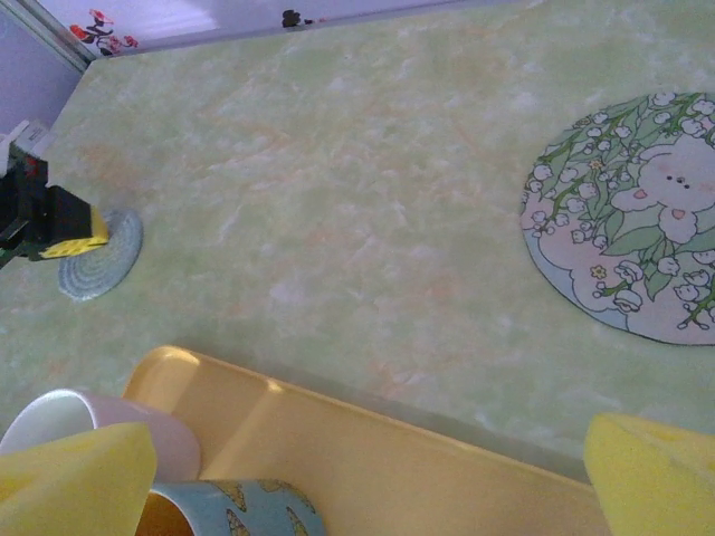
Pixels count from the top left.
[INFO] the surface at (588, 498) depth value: 23 cm
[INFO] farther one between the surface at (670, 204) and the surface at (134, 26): the surface at (134, 26)
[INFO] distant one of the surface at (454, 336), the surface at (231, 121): the surface at (231, 121)
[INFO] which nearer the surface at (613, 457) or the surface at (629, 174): the surface at (613, 457)
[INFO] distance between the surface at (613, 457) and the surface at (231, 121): 47 cm
